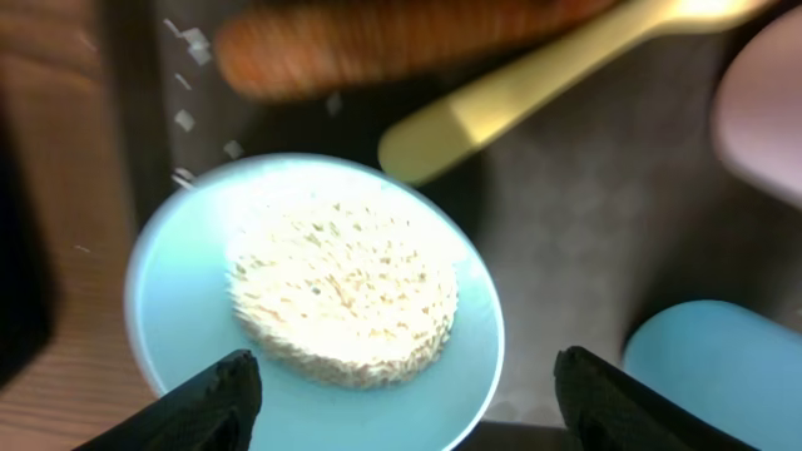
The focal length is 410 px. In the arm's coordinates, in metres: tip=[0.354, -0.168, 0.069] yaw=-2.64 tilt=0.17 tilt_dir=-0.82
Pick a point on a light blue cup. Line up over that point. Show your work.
Light blue cup: at (419, 415)
Where the gripper would land: (408, 270)
Offset right in the picture ≈ 0.005 m
Offset up in the picture ≈ -0.054 m
Picture right, in the arm's axes = (cos(yaw), sin(yaw)) = (cos(-2.64), sin(-2.64)) = (-0.877, -0.481)
Picture up, in the arm's axes = (-sin(yaw), cos(yaw)) = (0.481, -0.877)
Move = offset right · picture right + offset up · picture up = 0.005 · (-0.877, -0.481) + (-0.054) · (0.481, -0.877) = (-0.030, 0.045) m
Target = tip + move = (0.354, -0.168) + (-0.030, 0.045) = (0.324, -0.123) m
Distance to move = √((-0.030)² + 0.045²) = 0.054 m
Lined up to begin with (within 0.02 m)? 0.054 ≥ 0.02, so no
